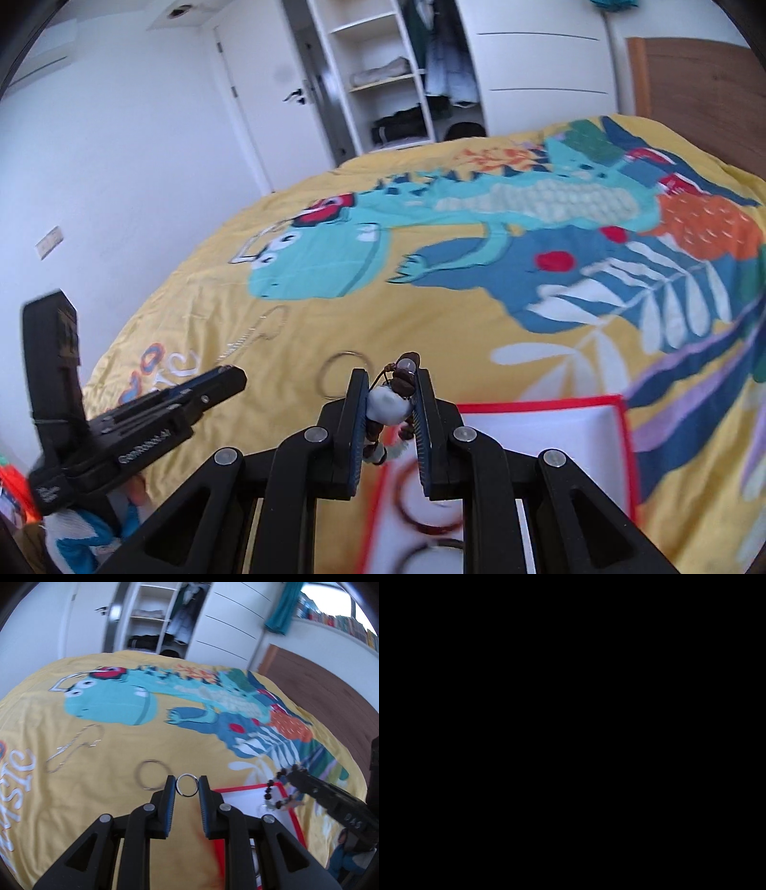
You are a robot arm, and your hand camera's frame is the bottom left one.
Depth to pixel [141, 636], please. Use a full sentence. From the viewpoint of this photo, pixel [141, 636] is 1176 mm away.
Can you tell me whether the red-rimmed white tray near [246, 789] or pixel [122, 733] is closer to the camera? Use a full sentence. Comparing the red-rimmed white tray near [246, 789] with pixel [122, 733], the nearer to the camera is the red-rimmed white tray near [246, 789].
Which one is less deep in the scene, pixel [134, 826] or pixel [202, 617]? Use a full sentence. Of pixel [134, 826] and pixel [202, 617], nearest the camera position is pixel [134, 826].
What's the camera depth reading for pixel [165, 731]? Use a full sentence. Seen from the camera, pixel [165, 731] lies at a depth of 368 mm.
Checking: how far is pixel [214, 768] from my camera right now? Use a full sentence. The distance from the camera to pixel [214, 768] is 321 mm.
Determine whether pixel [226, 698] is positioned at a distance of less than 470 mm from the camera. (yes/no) no
